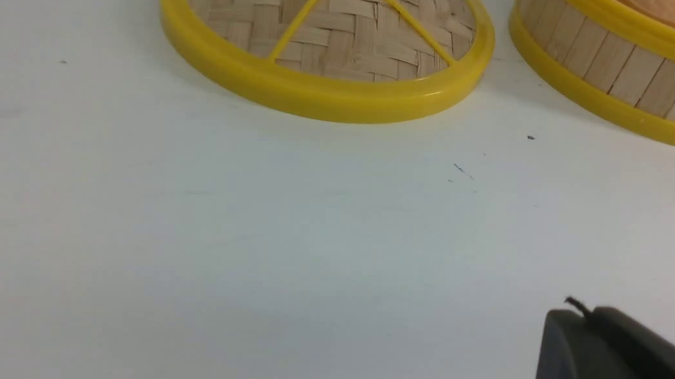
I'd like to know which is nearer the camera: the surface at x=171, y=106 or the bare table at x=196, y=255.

Looks like the bare table at x=196, y=255.

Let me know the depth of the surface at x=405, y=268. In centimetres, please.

Maybe 25.2 cm.

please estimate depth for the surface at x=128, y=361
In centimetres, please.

Approximately 20.2 cm.

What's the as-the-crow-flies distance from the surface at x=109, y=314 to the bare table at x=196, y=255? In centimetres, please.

Close to 4.0 cm.

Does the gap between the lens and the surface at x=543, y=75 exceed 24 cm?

Yes.

